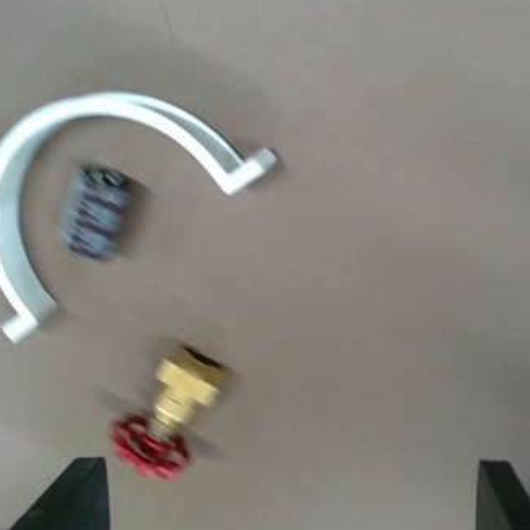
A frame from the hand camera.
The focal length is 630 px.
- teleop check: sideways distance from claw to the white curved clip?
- Estimate: 4.2cm left.
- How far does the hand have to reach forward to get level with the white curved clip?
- Estimated 17.1cm.
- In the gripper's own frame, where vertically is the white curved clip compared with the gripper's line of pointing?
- Approximately 9.3cm up.
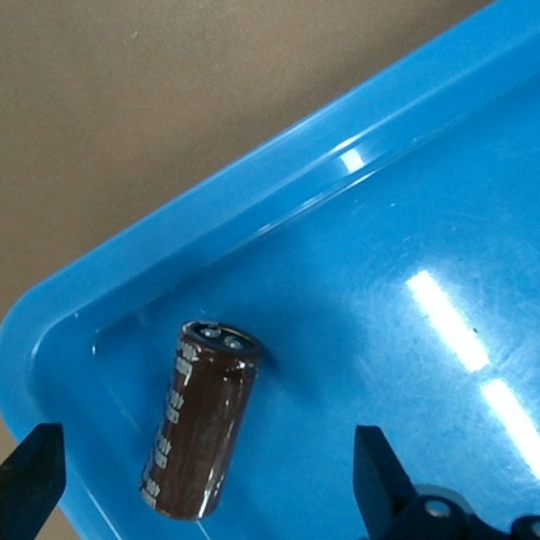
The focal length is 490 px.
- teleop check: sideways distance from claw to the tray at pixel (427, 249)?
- Estimate: 7.5cm right.
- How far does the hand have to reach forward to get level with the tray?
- Estimated 1.1cm.
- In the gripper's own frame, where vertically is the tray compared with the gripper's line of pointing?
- Approximately 6.8cm up.
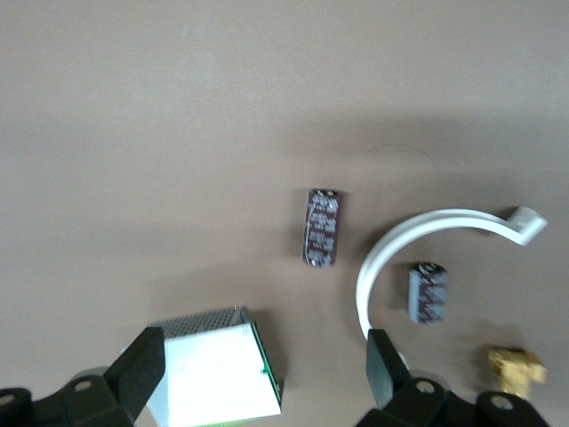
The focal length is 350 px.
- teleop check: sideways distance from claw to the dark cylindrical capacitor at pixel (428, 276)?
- Estimate: 12.8cm right.
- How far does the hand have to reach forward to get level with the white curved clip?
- Estimated 11.2cm.
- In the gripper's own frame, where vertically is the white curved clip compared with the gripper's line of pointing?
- Approximately 4.7cm up.
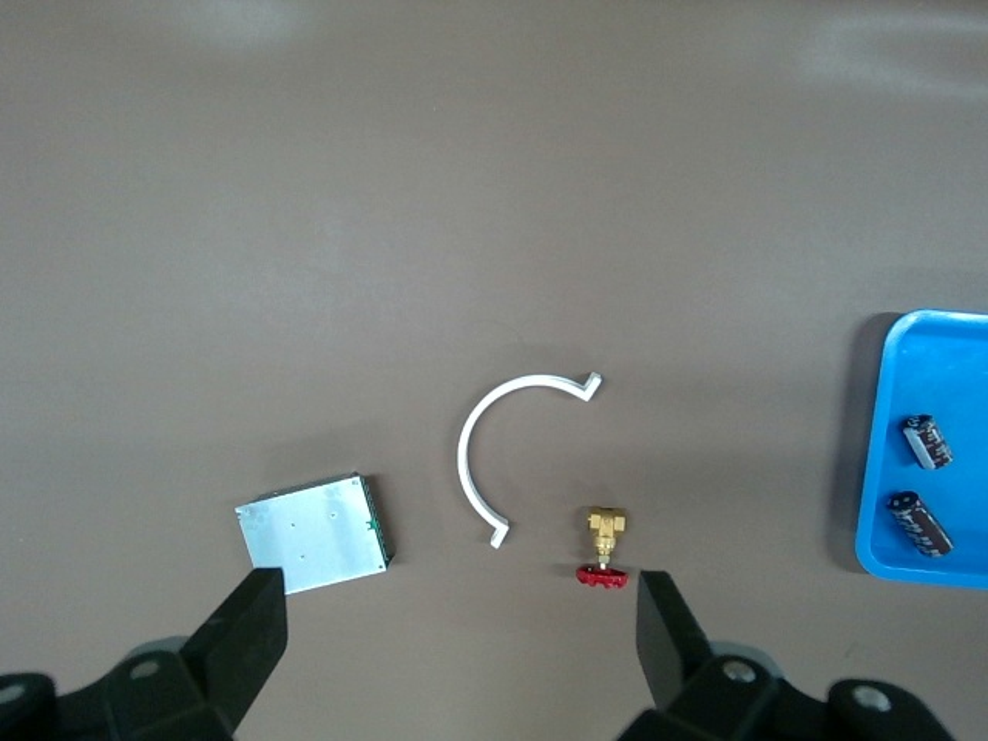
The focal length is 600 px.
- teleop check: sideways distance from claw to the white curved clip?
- Estimate: 9.2cm right.
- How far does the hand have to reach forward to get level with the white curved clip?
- Estimated 41.5cm.
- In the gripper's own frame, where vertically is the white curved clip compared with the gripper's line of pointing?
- Approximately 1.1cm up.
